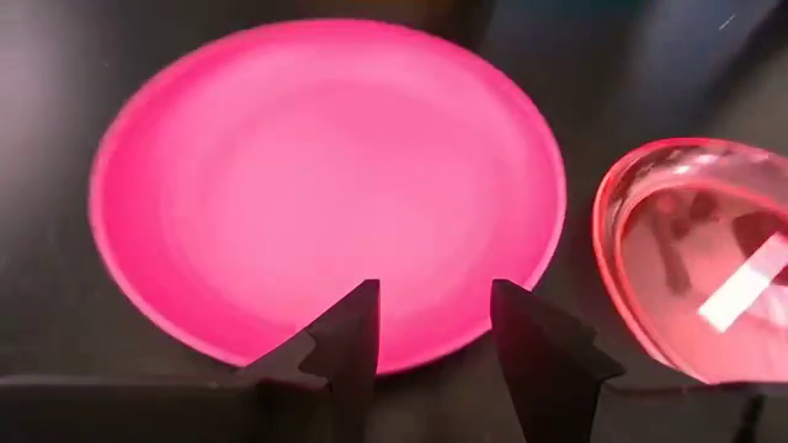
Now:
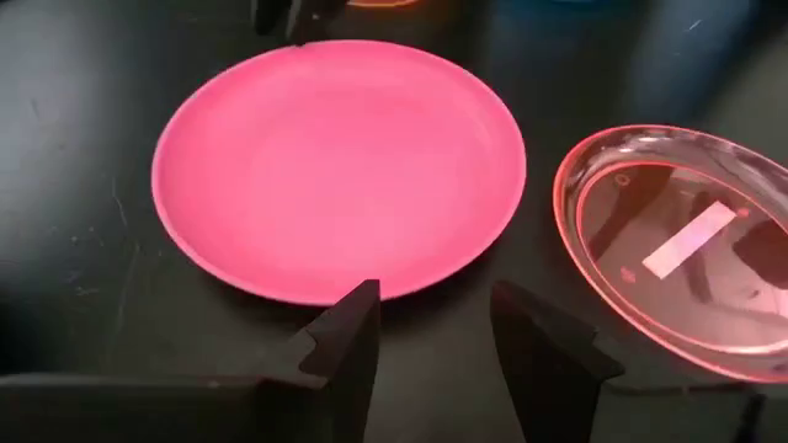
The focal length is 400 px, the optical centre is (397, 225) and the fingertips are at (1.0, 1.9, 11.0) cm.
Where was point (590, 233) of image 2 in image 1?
[634, 268]
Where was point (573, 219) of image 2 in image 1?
[613, 251]
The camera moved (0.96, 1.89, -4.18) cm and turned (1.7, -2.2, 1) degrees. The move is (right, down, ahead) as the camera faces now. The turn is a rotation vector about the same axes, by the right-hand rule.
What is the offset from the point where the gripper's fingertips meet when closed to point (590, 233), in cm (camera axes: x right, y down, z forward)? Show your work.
Match in image 1: (634, 268)
Lens distortion: small
Corrected for the turn = (634, 268) rotated by (-1.7, 2.2, -1) degrees = (657, 277)
Disparity in x = 657 - 590 = 67 px
Pixels from centre = 657 - 397 = 260 px
Depth = (focal length * move right - pixels from centre * move ahead) / disparity = (400 * 0.96 - 260 * (-4.18)) / 67 = (384 - (-1086.8)) / 67 = 1470.8 / 67 = 22.0 cm
Right of the camera = (x - centre x) * depth / focal length = (590 - 397) * 22.0 / 400 = 10.6 cm
Down from the camera = (y - centre y) * depth / focal length = (233 - 225) * 22.0 / 400 = 0.4 cm
Offset = (right, down, depth) - fingertips = (10.6, 0.4, 22.0) - (1.0, 1.9, 11.0) = (9.6, -1.5, 11.0) cm
Is that point where the fingertips would close? no
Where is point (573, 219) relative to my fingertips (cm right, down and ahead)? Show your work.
Match in image 1: (613, 251)
Lens distortion: small
Corrected for the turn = (613, 251) rotated by (-1.7, 2.2, -1) degrees = (634, 260)
Disparity in x = 634 - 573 = 61 px
Pixels from centre = 634 - 397 = 237 px
Depth = (focal length * move right - pixels from centre * move ahead) / disparity = (400 * 0.96 - 237 * (-4.18)) / 61 = (384 - (-990.66)) / 61 = 1374.66 / 61 = 22.5 cm
Right of the camera = (x - centre x) * depth / focal length = (573 - 397) * 22.5 / 400 = 9.9 cm
Down from the camera = (y - centre y) * depth / focal length = (219 - 225) * 22.5 / 400 = -0.3 cm
Offset = (right, down, depth) - fingertips = (9.9, -0.3, 22.5) - (1.0, 1.9, 11.0) = (8.9, -2.2, 11.5) cm
Is that point where the fingertips would close? no
